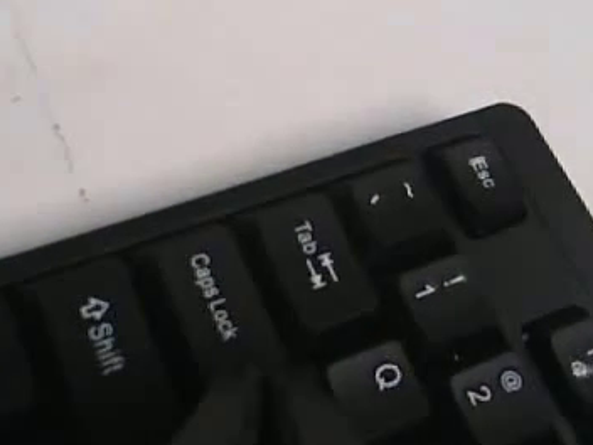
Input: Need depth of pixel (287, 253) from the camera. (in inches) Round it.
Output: 5 in from the camera.
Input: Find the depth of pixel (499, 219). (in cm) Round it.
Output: Around 15 cm.
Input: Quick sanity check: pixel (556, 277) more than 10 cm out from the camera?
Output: Yes
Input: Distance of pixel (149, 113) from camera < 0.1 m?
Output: No
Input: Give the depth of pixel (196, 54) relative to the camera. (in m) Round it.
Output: Depth: 0.18 m.
